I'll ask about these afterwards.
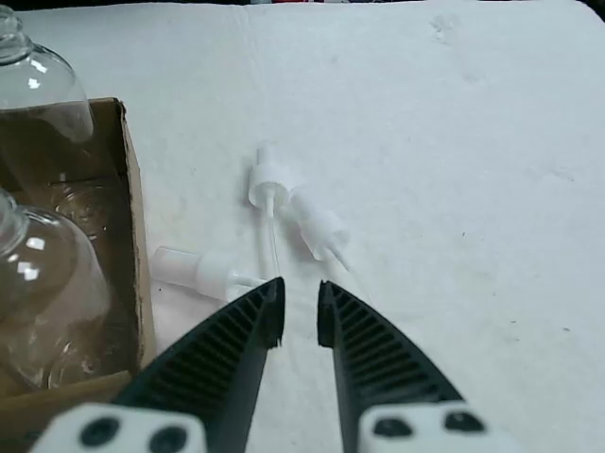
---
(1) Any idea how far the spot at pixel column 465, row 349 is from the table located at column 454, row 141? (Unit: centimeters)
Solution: 16.2cm
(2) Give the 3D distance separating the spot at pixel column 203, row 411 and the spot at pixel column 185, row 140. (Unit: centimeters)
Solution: 24.0cm
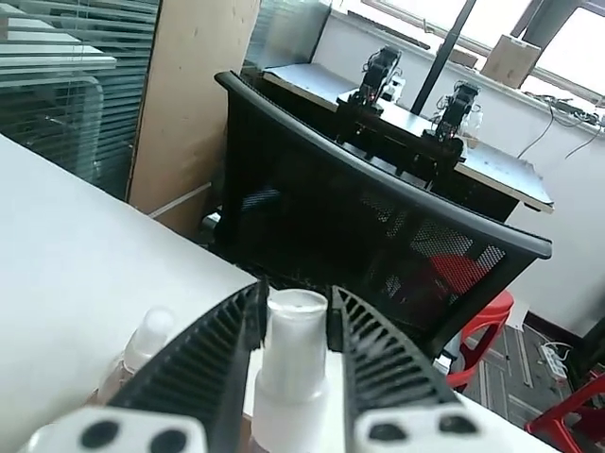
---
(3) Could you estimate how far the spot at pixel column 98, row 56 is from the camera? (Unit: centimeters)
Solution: 98.8cm
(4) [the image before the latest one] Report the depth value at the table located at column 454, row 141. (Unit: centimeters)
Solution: 31.5cm
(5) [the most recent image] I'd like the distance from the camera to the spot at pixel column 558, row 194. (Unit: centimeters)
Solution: 202.4cm
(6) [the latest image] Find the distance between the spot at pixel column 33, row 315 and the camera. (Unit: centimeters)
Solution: 39.3cm
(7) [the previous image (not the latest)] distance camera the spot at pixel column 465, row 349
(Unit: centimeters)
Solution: 21.8cm
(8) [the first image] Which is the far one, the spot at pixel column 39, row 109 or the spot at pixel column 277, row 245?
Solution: The spot at pixel column 277, row 245
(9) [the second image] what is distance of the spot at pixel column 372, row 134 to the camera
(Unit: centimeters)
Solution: 134.8cm
